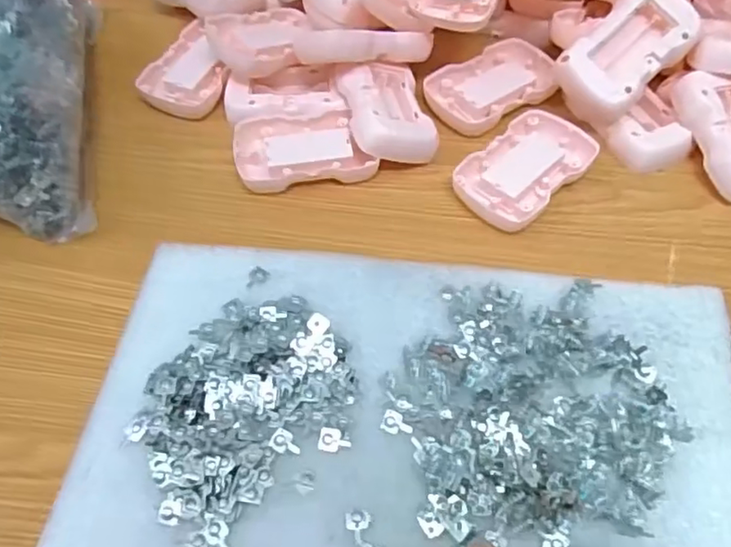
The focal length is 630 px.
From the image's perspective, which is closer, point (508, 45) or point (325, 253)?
point (325, 253)

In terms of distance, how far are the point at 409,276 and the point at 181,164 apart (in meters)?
0.168

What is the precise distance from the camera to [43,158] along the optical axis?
34.4 centimetres

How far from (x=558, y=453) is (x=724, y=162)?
0.693 feet

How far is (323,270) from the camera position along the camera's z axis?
344 millimetres

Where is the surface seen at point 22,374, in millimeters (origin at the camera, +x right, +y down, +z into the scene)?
(-179, 53, 328)

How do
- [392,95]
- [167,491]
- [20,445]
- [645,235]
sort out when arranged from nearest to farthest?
[167,491] → [20,445] → [645,235] → [392,95]

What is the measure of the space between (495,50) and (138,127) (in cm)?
24.9

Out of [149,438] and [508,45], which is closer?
[149,438]

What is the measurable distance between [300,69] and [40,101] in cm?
16.2

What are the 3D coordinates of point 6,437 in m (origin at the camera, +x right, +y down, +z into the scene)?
(-0.176, 0.080, 0.307)

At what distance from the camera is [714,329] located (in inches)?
12.52

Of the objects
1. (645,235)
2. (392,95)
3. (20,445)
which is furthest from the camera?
(392,95)

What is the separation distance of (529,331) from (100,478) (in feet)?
0.699

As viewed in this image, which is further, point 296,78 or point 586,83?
point 296,78

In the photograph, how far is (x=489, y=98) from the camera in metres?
0.413

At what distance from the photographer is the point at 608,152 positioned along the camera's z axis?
0.399 metres

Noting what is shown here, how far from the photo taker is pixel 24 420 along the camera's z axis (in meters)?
0.314

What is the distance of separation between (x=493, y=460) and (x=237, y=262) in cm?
17.0

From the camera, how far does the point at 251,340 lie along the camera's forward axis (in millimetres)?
312

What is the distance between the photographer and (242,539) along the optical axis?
10.40 inches

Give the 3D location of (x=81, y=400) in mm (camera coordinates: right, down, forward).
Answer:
(-147, 66, 325)

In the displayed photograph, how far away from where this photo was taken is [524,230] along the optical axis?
36.2 centimetres
